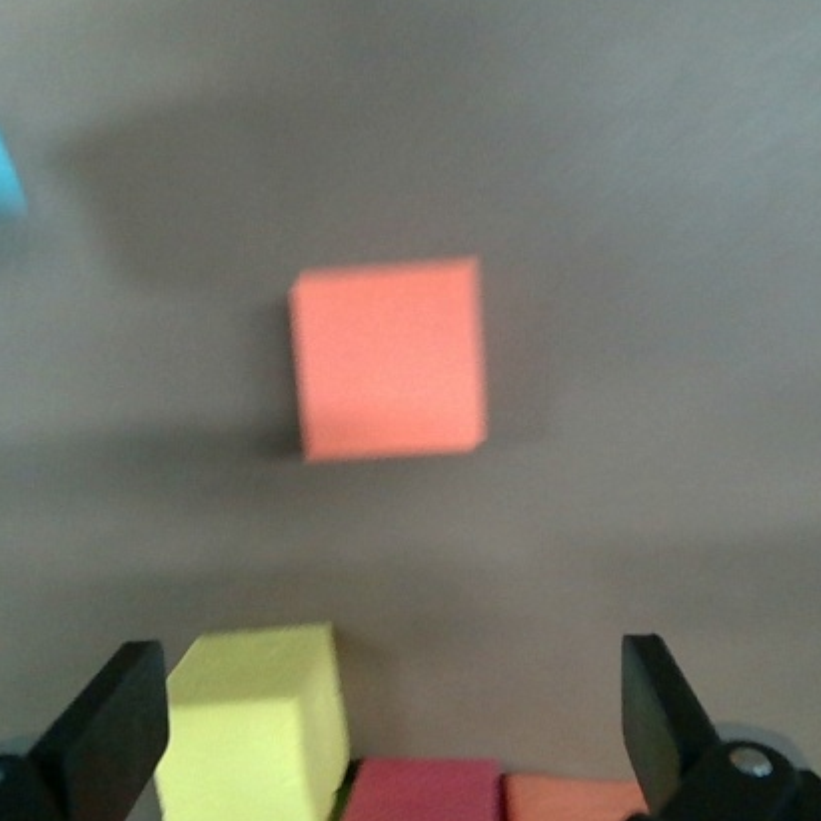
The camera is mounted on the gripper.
- Which of the orange block near (388, 336) or the yellow block near (254, 762) sits with a smaller gap to the image's upper border?
- The orange block.
- Suppose the yellow block near (254, 762) and the orange block near (388, 336) trade spots. Would the yellow block near (254, 762) then be the one farther left in the image?
- No.
- Suppose the camera were aimed squarely at the yellow block near (254, 762). Which way, left or right, should it pan to center the orange block near (388, 336)?
- Right.
- With y pointing up, when moving the mouse from the orange block near (388, 336) to the yellow block near (254, 762), is the vertical offset positive or negative?
- Negative.
